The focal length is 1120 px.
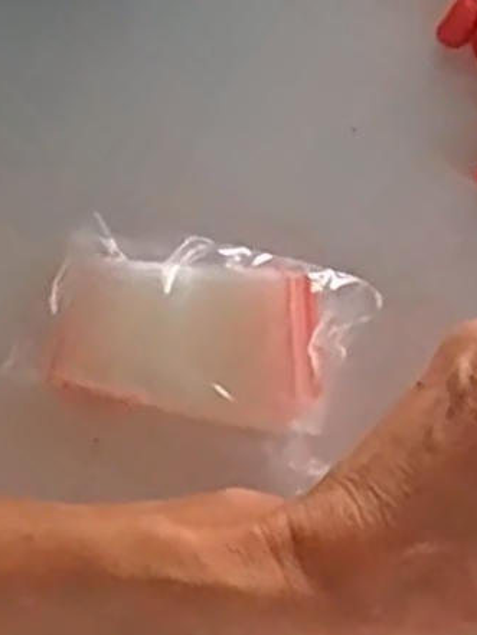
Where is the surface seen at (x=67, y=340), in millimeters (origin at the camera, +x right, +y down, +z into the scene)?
(-54, 7, 349)

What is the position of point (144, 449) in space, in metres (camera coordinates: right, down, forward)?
(-0.029, 0.042, 0.349)

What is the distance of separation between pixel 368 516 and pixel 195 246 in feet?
0.368

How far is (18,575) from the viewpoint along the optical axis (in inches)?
10.93

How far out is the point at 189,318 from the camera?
34.7cm

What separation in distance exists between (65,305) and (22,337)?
0.017 metres

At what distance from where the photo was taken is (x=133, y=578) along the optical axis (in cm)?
27.6

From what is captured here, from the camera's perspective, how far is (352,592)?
27.6cm

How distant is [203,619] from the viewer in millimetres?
281

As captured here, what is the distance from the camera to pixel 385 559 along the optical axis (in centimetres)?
27.5

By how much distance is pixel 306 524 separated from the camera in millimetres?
284

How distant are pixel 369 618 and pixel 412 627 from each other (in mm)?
11

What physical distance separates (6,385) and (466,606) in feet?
0.515

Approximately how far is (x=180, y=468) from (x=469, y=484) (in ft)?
0.349

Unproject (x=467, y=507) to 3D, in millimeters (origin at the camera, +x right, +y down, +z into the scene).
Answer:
(55, 46, 272)

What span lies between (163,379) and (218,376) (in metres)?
0.017

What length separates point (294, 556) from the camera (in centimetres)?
28.1

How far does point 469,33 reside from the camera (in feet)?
1.258
